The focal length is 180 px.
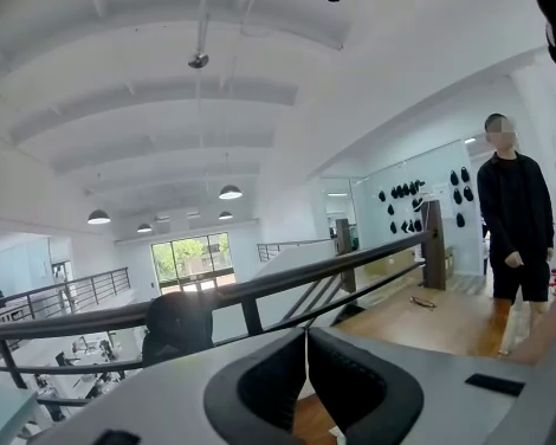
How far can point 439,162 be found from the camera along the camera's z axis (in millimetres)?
2381

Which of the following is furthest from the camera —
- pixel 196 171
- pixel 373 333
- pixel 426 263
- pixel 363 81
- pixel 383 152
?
pixel 196 171

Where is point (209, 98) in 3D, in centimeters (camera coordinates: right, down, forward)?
(-117.3, -206.9, 268.1)

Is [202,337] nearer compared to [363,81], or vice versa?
[202,337]

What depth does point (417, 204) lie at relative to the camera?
114.66 inches

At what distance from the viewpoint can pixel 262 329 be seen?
2.219 feet

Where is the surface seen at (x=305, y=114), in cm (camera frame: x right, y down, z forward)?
(43.9, -190.8, 289.3)

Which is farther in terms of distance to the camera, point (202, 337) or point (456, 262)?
point (456, 262)

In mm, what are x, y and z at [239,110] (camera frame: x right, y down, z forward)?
(-788, -2186, 3260)

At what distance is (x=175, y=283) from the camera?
18.215 ft

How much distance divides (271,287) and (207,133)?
409.1cm

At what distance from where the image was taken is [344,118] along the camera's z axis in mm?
2101

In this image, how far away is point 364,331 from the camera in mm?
570

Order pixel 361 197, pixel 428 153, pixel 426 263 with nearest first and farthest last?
1. pixel 426 263
2. pixel 428 153
3. pixel 361 197

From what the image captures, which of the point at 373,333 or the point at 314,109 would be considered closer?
the point at 373,333

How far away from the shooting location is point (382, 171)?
360.3 cm

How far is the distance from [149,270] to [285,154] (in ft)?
19.24

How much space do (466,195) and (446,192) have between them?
370mm

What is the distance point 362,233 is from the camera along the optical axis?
4005 millimetres

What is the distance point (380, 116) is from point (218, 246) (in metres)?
5.82

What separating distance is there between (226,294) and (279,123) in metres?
4.08

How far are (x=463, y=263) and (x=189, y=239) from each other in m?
7.25

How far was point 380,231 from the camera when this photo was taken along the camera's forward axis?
3.84 m
